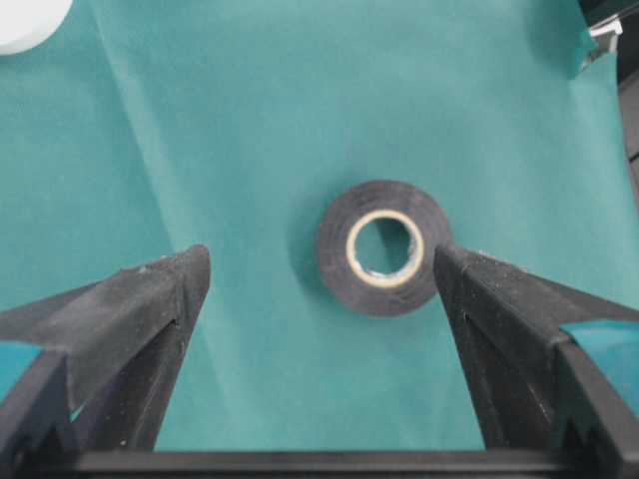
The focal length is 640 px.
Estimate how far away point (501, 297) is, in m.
0.116
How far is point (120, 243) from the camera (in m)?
0.320
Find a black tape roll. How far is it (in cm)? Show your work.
Pixel: (373, 293)
Edges: (362, 311), (399, 182)
Apparent span = sqrt((399 - 362)**2 + (311 - 182)**2) = 134 px
True span ~ 6.5 cm
Depth = focal length * true span / apparent span = 640 * 6.5 / 134 = 31.0 cm
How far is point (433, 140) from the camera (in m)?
0.320
